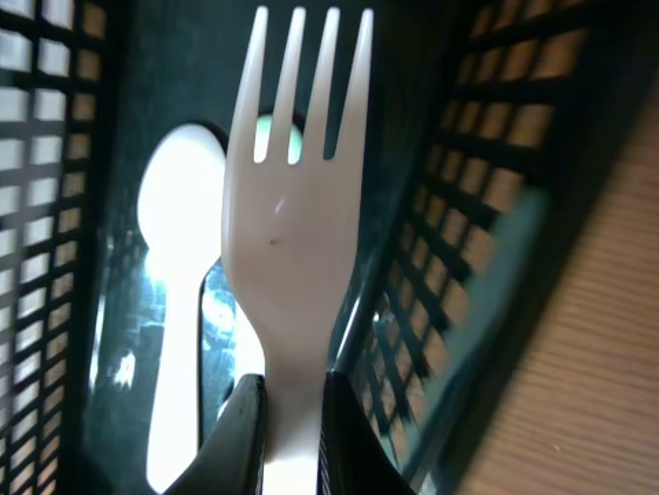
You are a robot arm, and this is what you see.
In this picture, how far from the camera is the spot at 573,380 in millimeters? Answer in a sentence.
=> Its depth is about 182 mm.
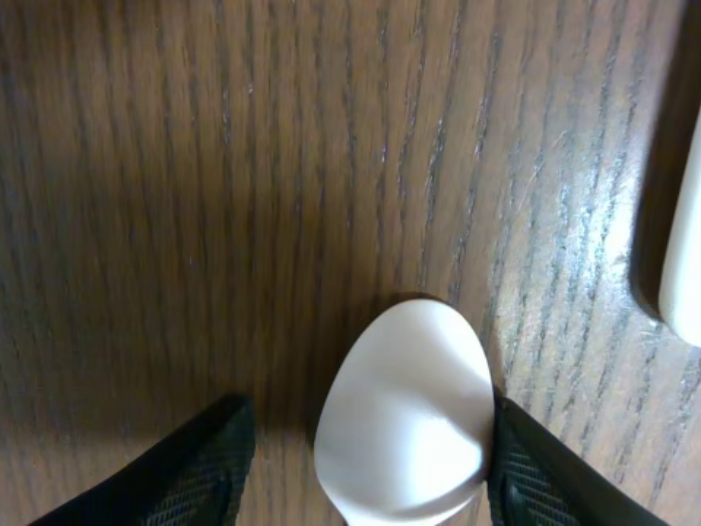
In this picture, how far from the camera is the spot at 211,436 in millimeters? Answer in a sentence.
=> Its depth is about 74 mm.
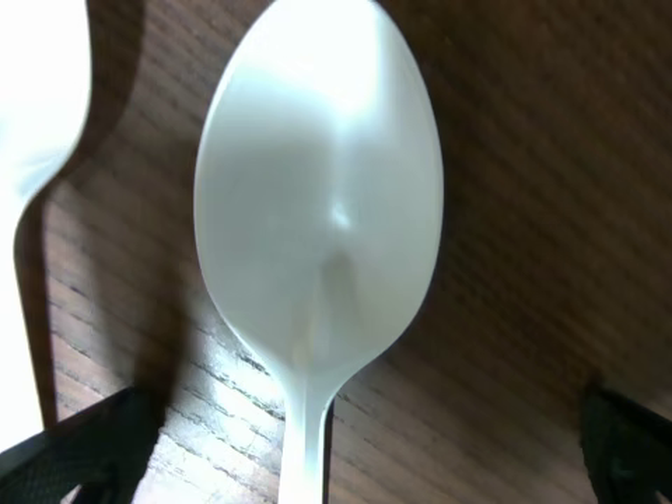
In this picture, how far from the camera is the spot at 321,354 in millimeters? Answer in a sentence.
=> Its depth is about 90 mm.
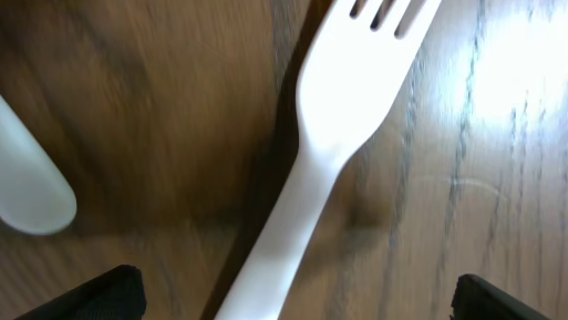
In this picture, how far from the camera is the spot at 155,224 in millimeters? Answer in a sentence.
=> Its depth is about 113 mm.
